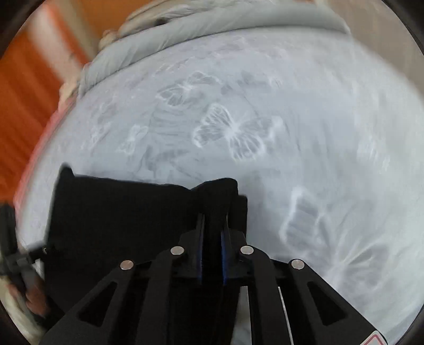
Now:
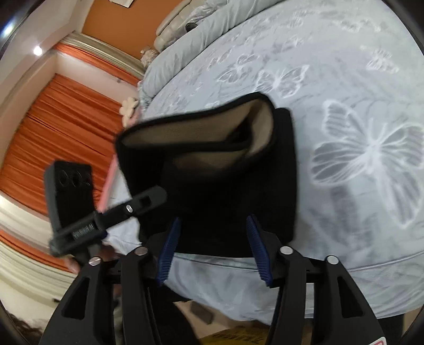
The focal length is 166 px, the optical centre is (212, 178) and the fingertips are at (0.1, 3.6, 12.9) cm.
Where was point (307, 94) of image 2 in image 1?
[273, 167]
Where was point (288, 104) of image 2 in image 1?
[243, 175]
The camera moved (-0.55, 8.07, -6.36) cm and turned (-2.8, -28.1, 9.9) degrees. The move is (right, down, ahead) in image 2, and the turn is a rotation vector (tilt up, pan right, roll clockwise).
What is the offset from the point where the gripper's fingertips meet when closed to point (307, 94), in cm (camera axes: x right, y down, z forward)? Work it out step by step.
Match in image 1: (273, 167)
Lens distortion: too large to triangulate
Depth ≈ 17.6 cm
Right of the camera ≈ 12.9 cm
Down from the camera ≈ -11.5 cm
From the fingertips = (right, down, depth) − fingertips = (12.9, -11.5, 17.6) − (0.1, 3.6, 12.9) = (12.8, -15.1, 4.7) cm
Between the fingers? no
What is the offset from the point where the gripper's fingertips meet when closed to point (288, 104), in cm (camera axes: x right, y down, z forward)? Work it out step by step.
Match in image 1: (243, 175)
Lens distortion: too large to triangulate
Depth ≈ 19.6 cm
Right of the camera ≈ 10.6 cm
Down from the camera ≈ -10.4 cm
From the fingertips = (right, down, depth) − fingertips = (10.6, -10.4, 19.6) − (0.1, 3.6, 12.9) = (10.5, -14.0, 6.7) cm
Between the fingers? no
